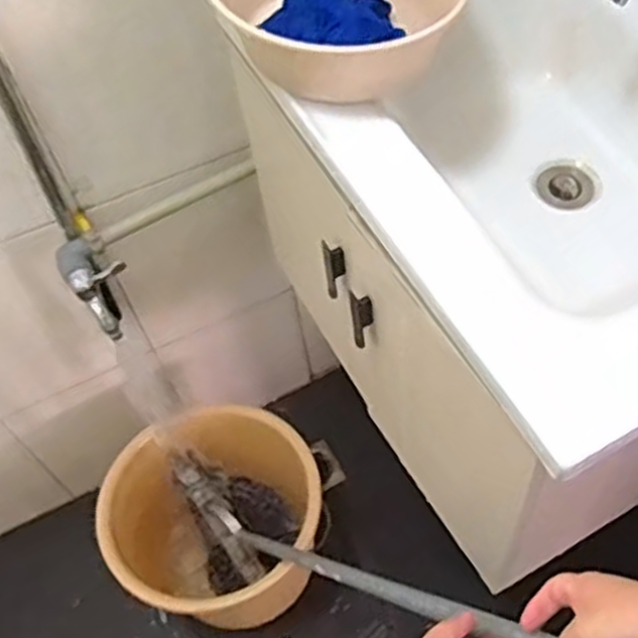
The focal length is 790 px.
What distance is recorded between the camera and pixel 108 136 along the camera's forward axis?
990 millimetres

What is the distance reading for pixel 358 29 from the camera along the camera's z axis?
2.278 ft

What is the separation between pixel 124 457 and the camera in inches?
47.27

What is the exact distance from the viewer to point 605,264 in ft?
2.91

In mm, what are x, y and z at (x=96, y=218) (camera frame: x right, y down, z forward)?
(-275, -124, 1059)

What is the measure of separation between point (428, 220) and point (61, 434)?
929mm

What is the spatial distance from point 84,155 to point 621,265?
2.100 feet

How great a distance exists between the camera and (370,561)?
5.089 ft

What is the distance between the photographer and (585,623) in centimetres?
46.8

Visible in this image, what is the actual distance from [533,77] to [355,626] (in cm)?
94.0

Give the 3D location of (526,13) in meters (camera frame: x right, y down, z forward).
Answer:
(0.227, -0.328, 0.850)

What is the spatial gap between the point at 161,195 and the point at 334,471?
2.193 feet

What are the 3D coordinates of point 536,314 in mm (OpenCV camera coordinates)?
(175, -3, 613)

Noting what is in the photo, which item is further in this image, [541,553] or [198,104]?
[198,104]

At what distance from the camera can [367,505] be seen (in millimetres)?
1561

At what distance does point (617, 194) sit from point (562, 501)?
36.0cm

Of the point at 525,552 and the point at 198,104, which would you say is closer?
the point at 525,552

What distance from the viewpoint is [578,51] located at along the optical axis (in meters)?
0.84

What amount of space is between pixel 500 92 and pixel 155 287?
28.53 inches

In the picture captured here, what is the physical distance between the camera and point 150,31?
36.32 inches
